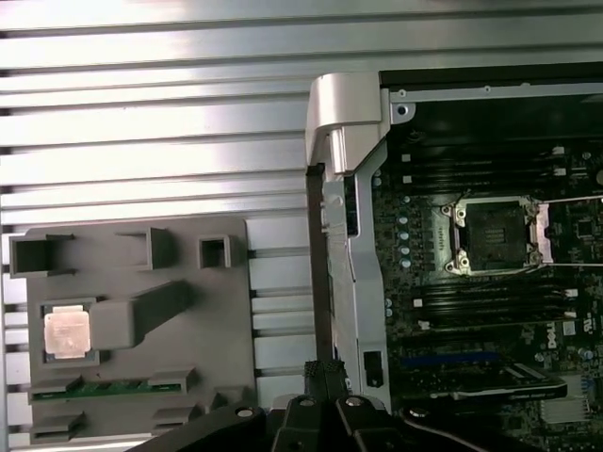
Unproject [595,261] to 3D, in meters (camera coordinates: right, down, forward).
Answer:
(0.293, 0.030, 0.365)

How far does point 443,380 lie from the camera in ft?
1.007

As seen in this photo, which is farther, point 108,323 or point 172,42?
point 172,42

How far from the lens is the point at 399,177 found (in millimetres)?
356

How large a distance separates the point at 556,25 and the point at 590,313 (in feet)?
0.972

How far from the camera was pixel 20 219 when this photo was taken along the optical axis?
0.374 m

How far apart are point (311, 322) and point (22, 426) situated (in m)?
0.307

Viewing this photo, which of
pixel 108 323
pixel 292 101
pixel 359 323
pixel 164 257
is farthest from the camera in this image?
pixel 292 101

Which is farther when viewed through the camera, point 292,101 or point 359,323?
point 292,101

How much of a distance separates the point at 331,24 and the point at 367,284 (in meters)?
0.300

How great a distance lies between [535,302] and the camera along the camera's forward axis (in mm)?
358

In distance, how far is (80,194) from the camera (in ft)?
1.233

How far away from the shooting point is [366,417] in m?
0.104

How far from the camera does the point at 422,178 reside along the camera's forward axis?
361 mm

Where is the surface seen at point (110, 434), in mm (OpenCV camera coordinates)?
(-186, 200, 362)

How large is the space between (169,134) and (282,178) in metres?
0.123

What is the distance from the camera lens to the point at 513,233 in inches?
14.20

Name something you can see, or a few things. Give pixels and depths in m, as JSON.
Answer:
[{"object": "green strip", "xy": [103, 385], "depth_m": 0.352}]
